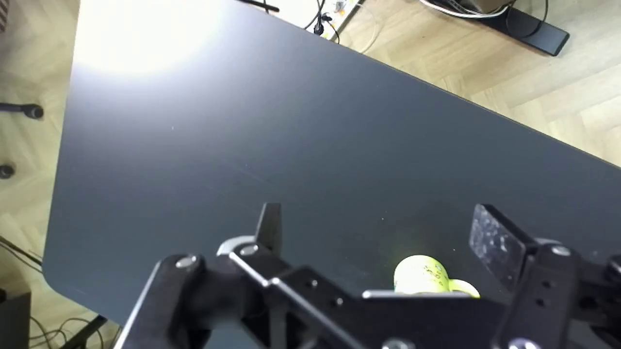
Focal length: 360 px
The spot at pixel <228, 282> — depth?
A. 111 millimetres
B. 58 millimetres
A.
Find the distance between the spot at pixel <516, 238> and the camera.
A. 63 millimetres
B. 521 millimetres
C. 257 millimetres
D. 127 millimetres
D.
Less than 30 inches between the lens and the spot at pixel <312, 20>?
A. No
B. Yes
A.
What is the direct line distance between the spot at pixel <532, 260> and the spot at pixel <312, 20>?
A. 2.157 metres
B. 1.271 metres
B.
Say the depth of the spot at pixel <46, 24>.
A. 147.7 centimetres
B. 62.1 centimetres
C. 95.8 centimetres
A.
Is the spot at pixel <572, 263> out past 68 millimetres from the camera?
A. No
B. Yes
B.
